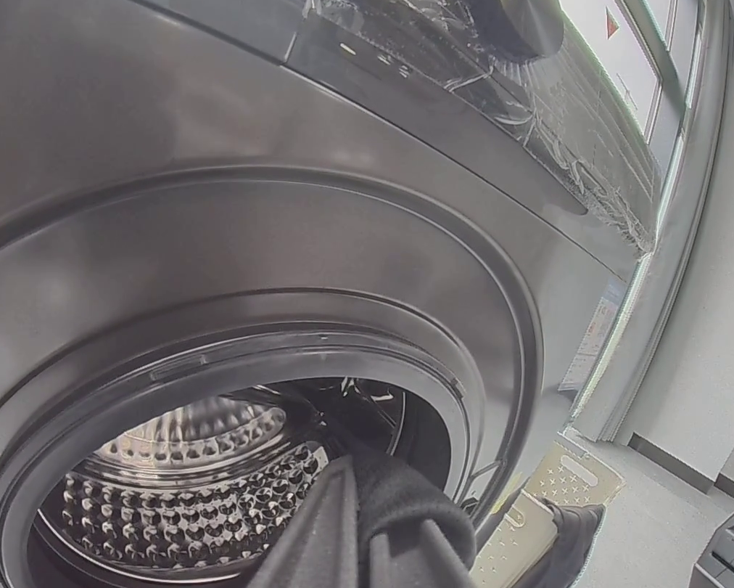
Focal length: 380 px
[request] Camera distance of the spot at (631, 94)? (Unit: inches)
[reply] 56.5 inches.
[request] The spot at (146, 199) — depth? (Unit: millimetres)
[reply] 106 millimetres.
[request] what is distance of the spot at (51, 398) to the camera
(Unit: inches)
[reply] 4.4 inches.
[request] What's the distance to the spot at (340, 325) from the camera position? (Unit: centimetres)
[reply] 17.1 centimetres.
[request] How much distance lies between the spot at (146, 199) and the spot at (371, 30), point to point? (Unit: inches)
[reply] 3.7 inches.
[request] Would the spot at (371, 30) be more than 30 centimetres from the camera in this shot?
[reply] No.
